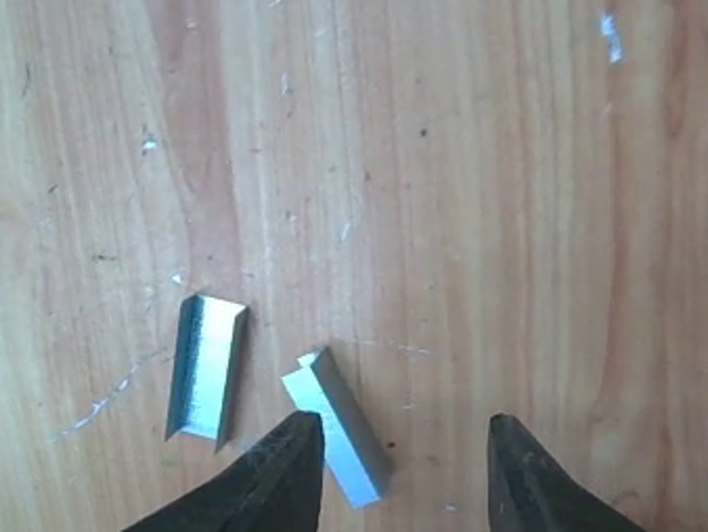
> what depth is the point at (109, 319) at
roughly 194 millimetres
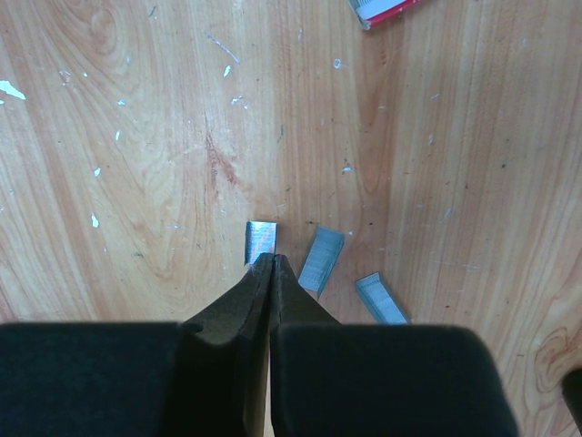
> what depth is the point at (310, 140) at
roughly 139 millimetres
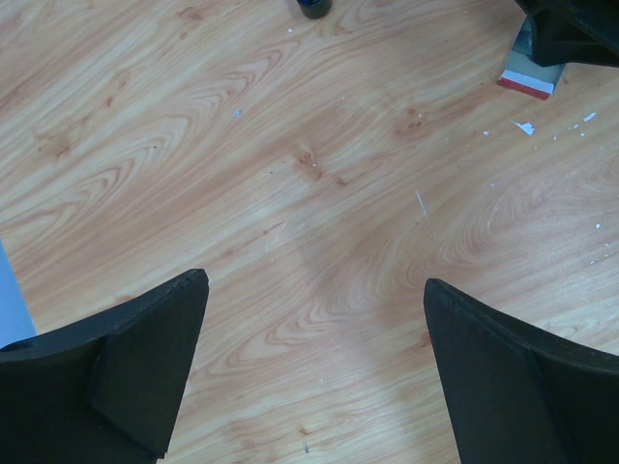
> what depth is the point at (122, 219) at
roughly 355 millimetres
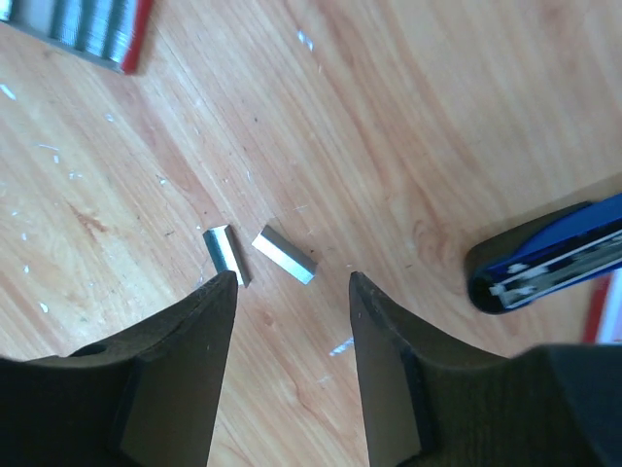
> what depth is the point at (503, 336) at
roughly 200 millimetres
